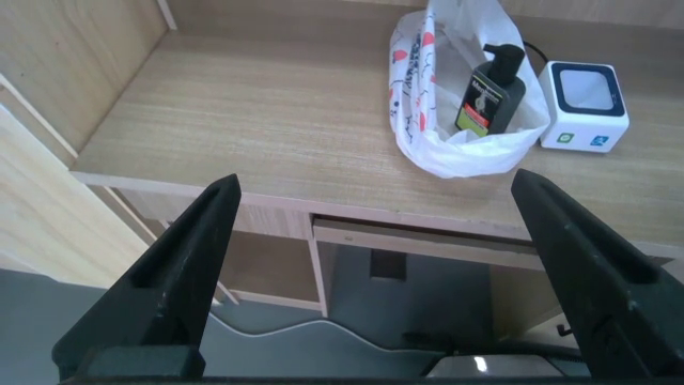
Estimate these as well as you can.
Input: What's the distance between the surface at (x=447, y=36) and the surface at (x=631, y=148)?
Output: From the surface at (x=447, y=36) to the surface at (x=631, y=148) it is 0.338 meters.
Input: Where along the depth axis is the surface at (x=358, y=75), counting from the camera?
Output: Relative to the camera, the surface at (x=358, y=75) sits at a depth of 0.583 meters.
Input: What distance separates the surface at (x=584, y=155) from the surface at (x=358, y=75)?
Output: A straight line from the surface at (x=584, y=155) to the surface at (x=358, y=75) would be 0.369 meters long.
